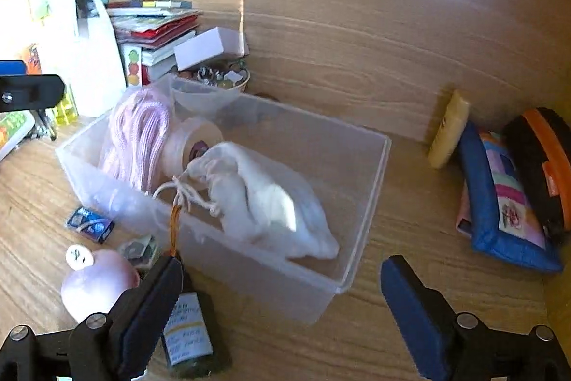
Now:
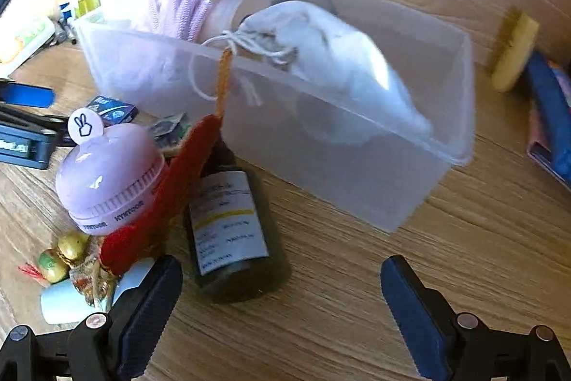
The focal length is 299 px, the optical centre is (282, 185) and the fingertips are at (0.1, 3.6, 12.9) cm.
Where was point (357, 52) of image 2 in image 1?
[271, 203]
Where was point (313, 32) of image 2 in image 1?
[238, 188]
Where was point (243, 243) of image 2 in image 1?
[196, 345]
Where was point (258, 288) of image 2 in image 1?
[210, 370]
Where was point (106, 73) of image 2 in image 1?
[85, 192]
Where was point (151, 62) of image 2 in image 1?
[120, 195]
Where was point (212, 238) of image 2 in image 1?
[176, 341]
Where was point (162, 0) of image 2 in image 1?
[125, 130]
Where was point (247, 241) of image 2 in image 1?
[198, 344]
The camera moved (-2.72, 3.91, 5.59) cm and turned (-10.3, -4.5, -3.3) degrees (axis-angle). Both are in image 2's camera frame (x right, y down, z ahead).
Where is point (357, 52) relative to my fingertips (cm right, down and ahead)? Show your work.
Match in image 1: (271, 203)
Lens distortion: too large to triangulate
Estimated depth ≈ 12.2 cm
Right of the camera ≈ 3.4 cm
Down from the camera ≈ -6.0 cm
From the fingertips = (right, down, depth) - fingertips = (3.4, -6.0, 12.2) - (0.1, 3.6, 12.9) = (3.3, -9.6, -0.7) cm
Between the fingers? no
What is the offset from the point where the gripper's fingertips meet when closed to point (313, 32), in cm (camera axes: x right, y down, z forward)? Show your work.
Match in image 1: (238, 188)
Lens distortion: too large to triangulate
Estimated depth ≈ 12.5 cm
Right of the camera ≈ 1.5 cm
Down from the camera ≈ -7.1 cm
From the fingertips = (right, down, depth) - fingertips = (1.5, -7.1, 12.5) - (0.1, 3.6, 12.9) = (1.4, -10.7, -0.4) cm
Between the fingers? no
